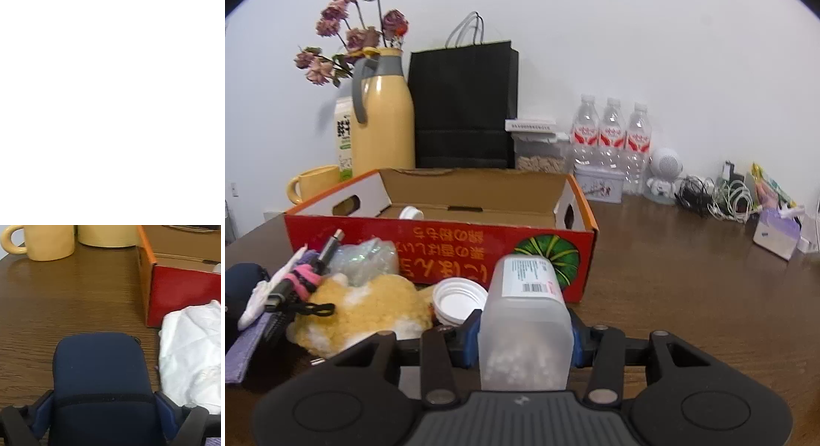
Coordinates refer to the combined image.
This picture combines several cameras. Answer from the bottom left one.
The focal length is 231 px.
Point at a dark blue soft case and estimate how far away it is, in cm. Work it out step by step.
Pixel: (101, 373)
Endpoints: (51, 397), (153, 394)
Span in pixels = √((153 − 51)² + (397 − 394)²) = 102 px
True span ≈ 6.2 cm
Distance = focal length × true span ÷ span in pixels = 231 × 6.2 ÷ 102 = 14.0 cm
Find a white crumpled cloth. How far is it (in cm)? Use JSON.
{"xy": [202, 355], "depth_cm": 16.3}
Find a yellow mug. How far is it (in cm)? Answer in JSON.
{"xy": [45, 236], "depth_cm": 35.6}
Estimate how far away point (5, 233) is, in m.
0.37
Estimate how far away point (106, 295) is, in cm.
28.9
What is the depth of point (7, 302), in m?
0.28
